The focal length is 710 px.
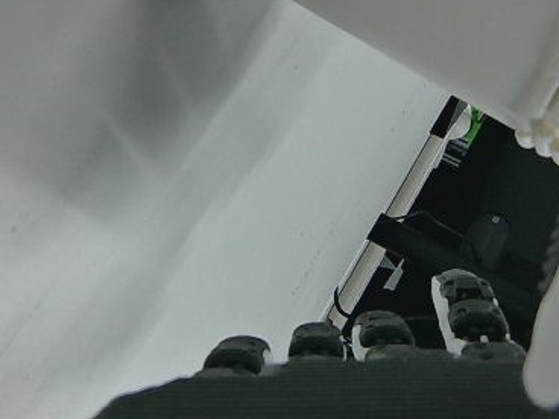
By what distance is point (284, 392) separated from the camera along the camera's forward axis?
104mm

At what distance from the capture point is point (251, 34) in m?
0.256

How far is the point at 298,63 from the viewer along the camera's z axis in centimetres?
30.9

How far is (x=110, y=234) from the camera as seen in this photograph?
24.1 cm

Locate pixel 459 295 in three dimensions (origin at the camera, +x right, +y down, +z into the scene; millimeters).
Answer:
(51, 24, 197)

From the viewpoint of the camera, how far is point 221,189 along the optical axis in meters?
0.302

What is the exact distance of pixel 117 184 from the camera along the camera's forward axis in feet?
0.750

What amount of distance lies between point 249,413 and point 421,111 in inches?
20.63

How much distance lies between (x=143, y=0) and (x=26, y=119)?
0.046 meters

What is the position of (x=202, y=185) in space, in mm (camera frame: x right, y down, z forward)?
(-31, -10, 285)

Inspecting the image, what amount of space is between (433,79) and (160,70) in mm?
83

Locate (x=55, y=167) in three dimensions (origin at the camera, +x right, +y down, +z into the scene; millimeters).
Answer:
(-61, -12, 196)

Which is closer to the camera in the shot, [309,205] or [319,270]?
[309,205]

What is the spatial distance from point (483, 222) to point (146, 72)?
686 millimetres

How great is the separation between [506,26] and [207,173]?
142 mm

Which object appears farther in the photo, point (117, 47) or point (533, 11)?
point (117, 47)

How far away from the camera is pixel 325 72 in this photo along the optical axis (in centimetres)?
34.5

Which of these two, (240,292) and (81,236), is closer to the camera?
(81,236)

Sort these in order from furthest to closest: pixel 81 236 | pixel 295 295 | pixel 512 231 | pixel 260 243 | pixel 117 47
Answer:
1. pixel 512 231
2. pixel 295 295
3. pixel 260 243
4. pixel 81 236
5. pixel 117 47

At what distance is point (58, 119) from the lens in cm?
18.7

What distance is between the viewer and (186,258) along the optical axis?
1.004 ft

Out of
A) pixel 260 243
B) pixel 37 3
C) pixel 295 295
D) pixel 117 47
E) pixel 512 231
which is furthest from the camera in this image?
pixel 512 231

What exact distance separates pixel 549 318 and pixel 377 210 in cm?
54.3
